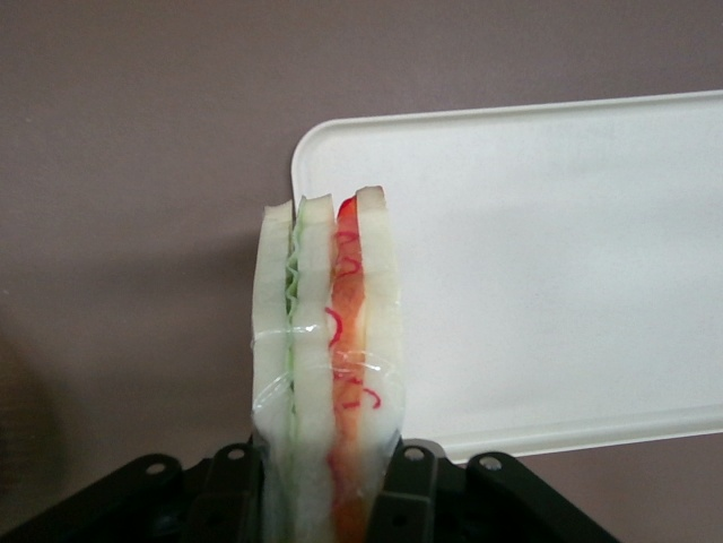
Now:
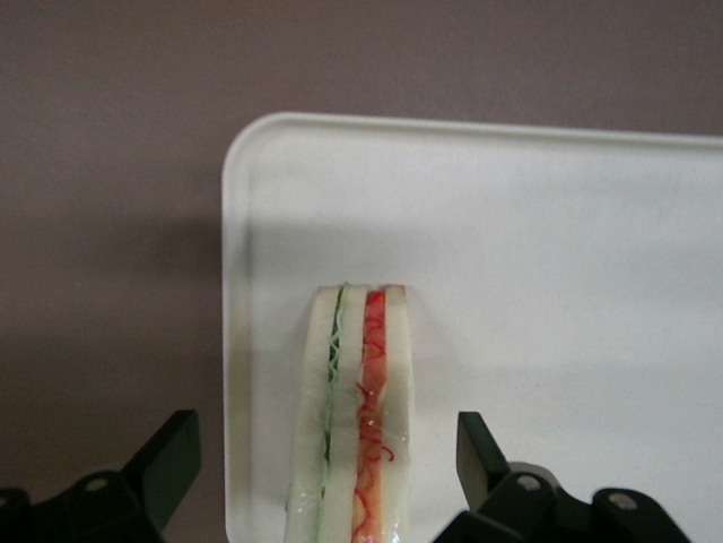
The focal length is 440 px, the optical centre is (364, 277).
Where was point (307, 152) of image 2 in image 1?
[348, 147]
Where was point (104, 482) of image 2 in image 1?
on the gripper
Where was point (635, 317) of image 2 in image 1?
[597, 232]
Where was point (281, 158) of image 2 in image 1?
[330, 155]
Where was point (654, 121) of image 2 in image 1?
[588, 91]
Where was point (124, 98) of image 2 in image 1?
[206, 127]
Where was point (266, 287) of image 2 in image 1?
hidden
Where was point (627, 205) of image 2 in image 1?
[579, 152]
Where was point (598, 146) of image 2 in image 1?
[553, 114]
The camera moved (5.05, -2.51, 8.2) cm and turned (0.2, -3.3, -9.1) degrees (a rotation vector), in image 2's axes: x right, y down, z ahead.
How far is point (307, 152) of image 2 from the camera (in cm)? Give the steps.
Match in image 1: (348, 147)
Lens distortion: small
With the camera's turn undone = (348, 147) rotated by (-0.2, 3.3, 9.1) degrees = (394, 150)
Disparity in x = 394 - 307 = 87 px
Pixels from centre = 394 - 364 = 30 px
Depth = (focal length * move right - pixels from centre * move ahead) / disparity = (440 * 5.05 - 30 * 8.2) / 87 = (2222 - 246) / 87 = 1976 / 87 = 22.7 cm
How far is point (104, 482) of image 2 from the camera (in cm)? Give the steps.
Match in image 1: it moves with the camera, so can't triangulate
Depth by eye ~ 10.5 cm
